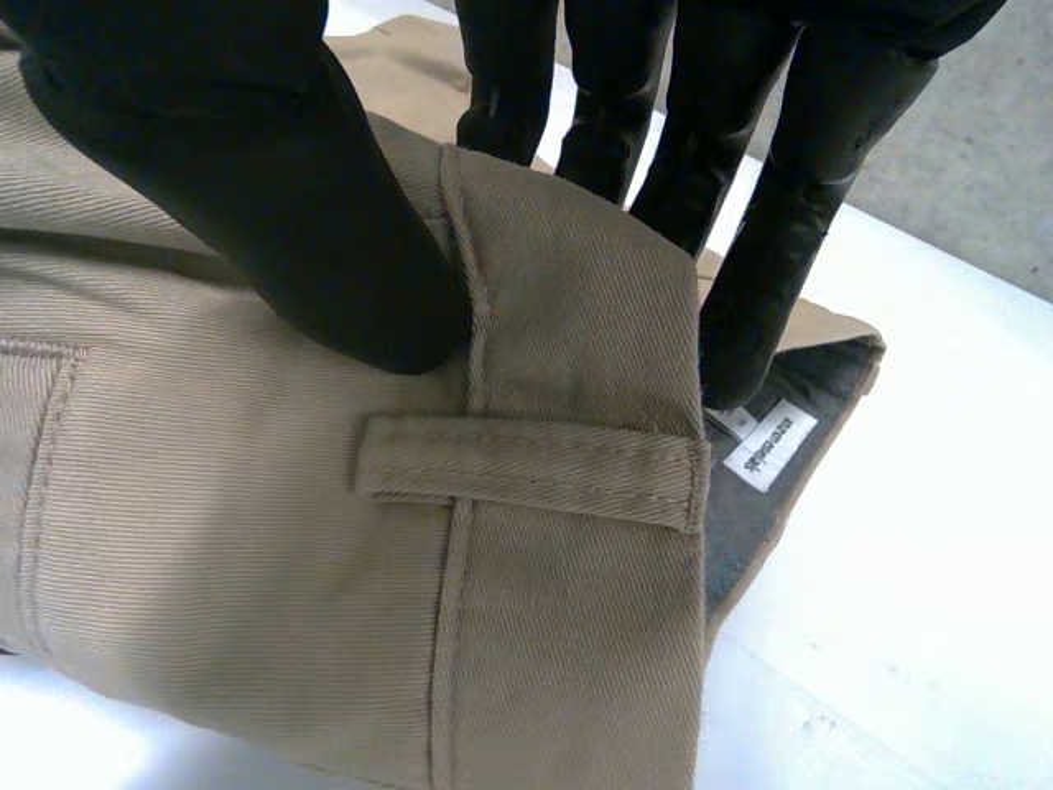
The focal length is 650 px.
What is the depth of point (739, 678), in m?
0.17
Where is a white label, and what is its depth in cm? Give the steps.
Pixel: (765, 451)
Edges: (753, 430), (790, 458)
Size in pixels = √((790 - 753)² + (458 - 430)²) = 46 px
True size ≈ 1.6 cm
Depth = focal length × true size / size in pixels = 650 × 1.6 / 46 = 22.6 cm
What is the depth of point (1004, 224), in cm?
55.1
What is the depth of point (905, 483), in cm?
25.3
